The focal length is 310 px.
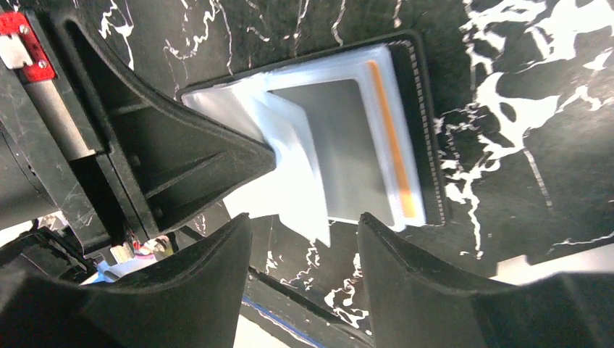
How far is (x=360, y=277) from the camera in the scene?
0.240 m

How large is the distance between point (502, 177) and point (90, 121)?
171 mm

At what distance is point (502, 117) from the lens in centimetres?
12.5

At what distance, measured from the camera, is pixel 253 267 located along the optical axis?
33.4cm

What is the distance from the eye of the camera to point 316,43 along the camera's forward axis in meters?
0.145

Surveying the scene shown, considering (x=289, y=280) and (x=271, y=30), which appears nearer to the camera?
(x=271, y=30)

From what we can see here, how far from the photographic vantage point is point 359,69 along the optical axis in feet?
0.423

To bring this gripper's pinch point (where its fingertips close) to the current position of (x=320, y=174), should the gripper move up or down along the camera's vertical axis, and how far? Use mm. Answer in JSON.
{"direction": "up", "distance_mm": 21}

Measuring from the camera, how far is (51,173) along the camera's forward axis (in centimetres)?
11.2

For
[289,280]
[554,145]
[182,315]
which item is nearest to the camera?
[182,315]

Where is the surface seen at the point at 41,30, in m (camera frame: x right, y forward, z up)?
(-0.083, 0.097, 0.046)

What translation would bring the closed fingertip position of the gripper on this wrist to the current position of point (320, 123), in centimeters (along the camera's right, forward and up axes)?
(0.8, 0.7, 4.6)

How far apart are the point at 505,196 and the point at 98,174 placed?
0.180 metres

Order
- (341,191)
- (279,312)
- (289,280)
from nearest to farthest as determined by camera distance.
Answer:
1. (341,191)
2. (289,280)
3. (279,312)

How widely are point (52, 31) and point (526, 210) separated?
20.0 cm

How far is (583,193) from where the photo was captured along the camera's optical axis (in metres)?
0.127

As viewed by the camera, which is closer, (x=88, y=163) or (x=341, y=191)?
(x=88, y=163)

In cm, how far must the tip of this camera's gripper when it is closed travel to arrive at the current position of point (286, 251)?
13.3

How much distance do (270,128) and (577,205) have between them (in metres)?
0.147

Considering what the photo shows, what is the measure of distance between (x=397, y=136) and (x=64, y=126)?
132mm

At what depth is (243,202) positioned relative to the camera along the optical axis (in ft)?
0.754

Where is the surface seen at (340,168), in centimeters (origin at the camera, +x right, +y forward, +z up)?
(1.8, 17.2, 0.5)

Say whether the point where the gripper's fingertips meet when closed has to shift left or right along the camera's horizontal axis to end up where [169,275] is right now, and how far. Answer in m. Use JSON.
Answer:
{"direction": "left", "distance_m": 0.031}

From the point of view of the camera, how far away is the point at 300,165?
0.180 m

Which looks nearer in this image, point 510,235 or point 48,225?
point 510,235

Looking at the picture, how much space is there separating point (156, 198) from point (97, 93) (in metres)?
0.057

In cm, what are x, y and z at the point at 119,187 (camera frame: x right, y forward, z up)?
(-8.1, 13.4, -0.4)
